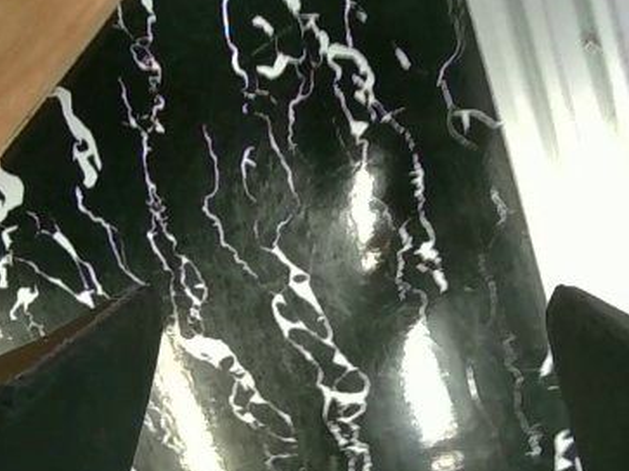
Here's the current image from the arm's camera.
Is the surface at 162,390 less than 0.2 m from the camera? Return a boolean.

False

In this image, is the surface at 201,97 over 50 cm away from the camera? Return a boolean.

False

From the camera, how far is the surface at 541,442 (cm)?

35.1

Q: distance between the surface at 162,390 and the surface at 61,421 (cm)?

28.2

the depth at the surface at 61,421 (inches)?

4.1

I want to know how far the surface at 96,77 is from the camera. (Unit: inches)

13.6

